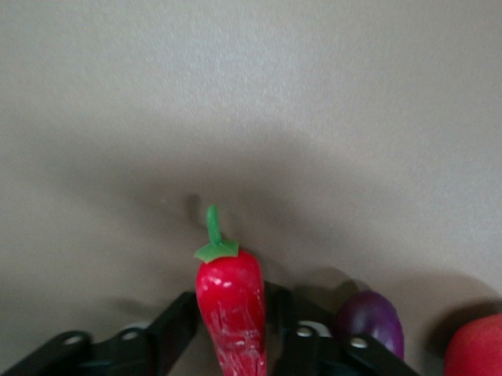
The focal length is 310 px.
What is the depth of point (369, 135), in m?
0.138
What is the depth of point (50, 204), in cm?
13.6
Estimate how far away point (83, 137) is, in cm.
13.0
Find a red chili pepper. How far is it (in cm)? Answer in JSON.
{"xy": [231, 310], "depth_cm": 12.5}
